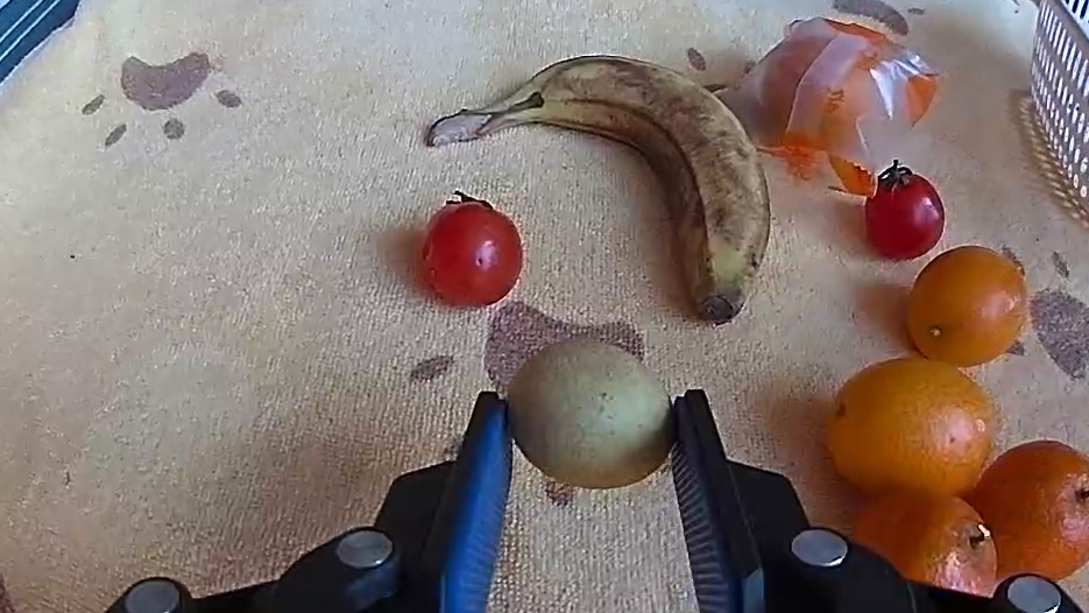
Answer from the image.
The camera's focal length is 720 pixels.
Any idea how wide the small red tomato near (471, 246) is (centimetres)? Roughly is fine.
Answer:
~3 cm
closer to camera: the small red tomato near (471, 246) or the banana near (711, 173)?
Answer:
the small red tomato
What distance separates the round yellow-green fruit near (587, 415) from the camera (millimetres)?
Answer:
~112 mm
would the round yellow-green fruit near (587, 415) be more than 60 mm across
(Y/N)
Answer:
N
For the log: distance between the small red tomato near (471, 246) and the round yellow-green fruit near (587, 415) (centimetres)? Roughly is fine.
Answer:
~8 cm
